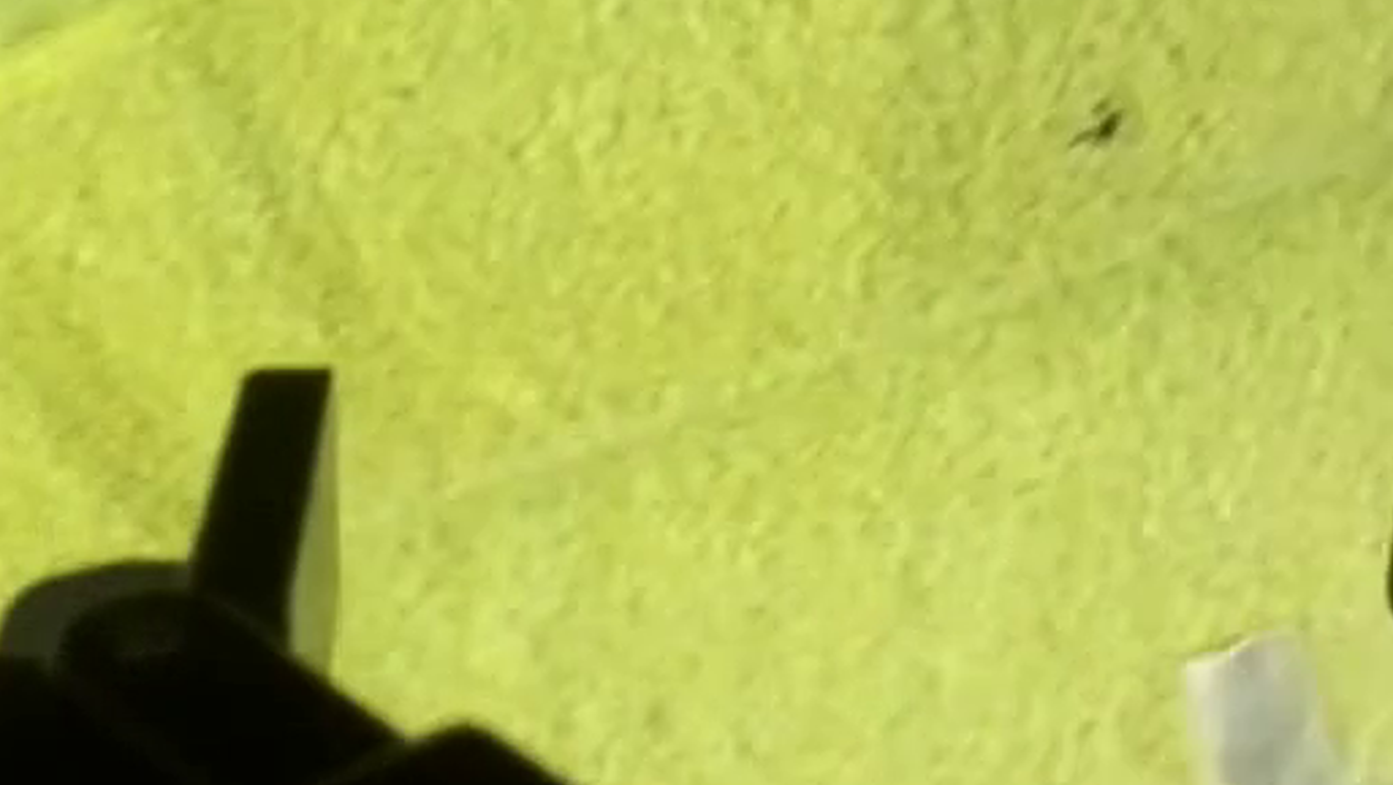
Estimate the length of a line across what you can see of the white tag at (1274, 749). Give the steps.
Actual span ≈ 2.0 cm
Edge pixels: (1197, 770), (1336, 733)
Span in pixels = sqrt((1336 - 1197)^2 + (770 - 733)^2) = 144 px
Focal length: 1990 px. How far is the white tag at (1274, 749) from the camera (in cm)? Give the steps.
Depth = focal length * actual span / span in pixels = 1990 * 2.0 / 144 = 27.6 cm
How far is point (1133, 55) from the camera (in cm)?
25.9
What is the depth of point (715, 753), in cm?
27.6
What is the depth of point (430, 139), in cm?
25.3
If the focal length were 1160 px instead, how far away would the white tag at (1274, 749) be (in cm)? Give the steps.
Depth = focal length * actual span / span in pixels = 1160 * 2.0 / 144 = 16.1 cm
